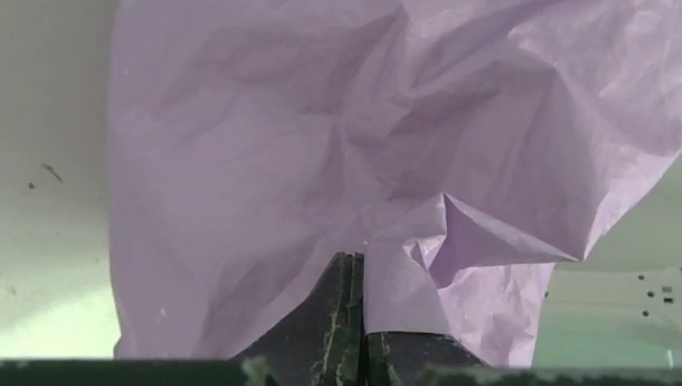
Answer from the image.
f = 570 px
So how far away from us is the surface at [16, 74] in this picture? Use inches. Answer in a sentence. From the lens, the surface at [16, 74] is about 13.0 inches away.
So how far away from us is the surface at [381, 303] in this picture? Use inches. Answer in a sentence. From the lens, the surface at [381, 303] is about 4.0 inches away.
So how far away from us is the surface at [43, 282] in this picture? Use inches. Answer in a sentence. From the lens, the surface at [43, 282] is about 12.8 inches away.
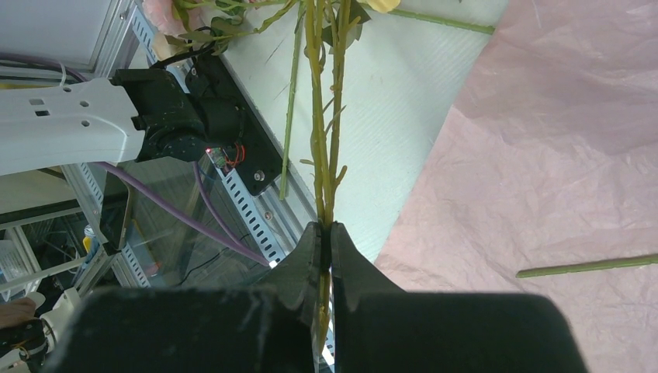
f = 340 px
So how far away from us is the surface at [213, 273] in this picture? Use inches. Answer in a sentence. From the lens, the surface at [213, 273] is about 22.2 inches away.
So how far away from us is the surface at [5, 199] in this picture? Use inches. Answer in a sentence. From the lens, the surface at [5, 199] is about 81.0 inches away.
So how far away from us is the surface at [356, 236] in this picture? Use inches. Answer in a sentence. From the lens, the surface at [356, 236] is about 15.0 inches away.
